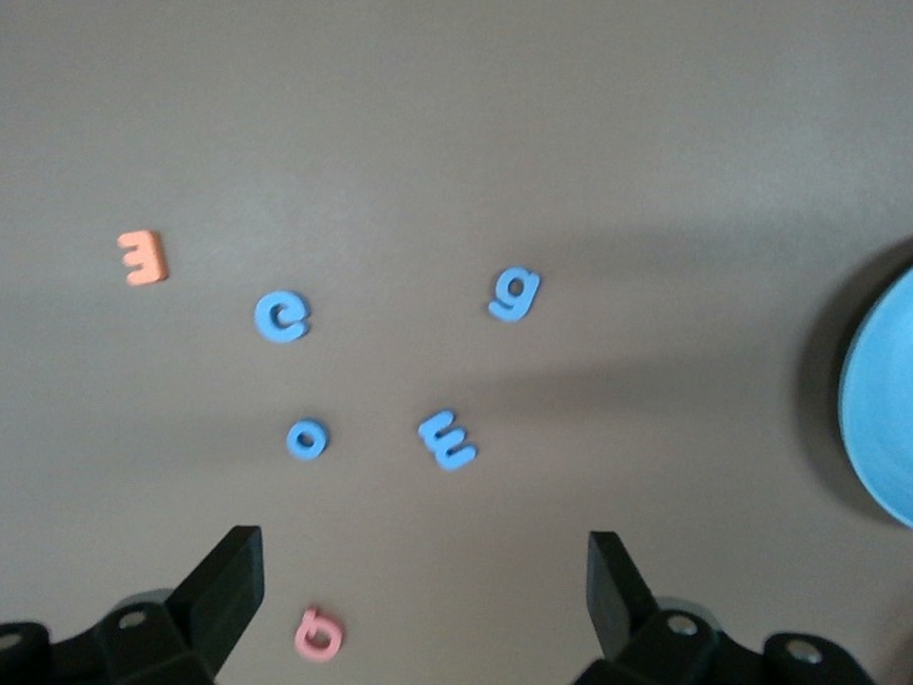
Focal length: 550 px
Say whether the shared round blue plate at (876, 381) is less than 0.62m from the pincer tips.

yes

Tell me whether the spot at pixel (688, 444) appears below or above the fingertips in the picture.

above

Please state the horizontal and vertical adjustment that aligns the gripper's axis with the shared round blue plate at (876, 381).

right: 0.269m; up: 0.026m

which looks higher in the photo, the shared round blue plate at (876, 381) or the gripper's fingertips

the shared round blue plate at (876, 381)

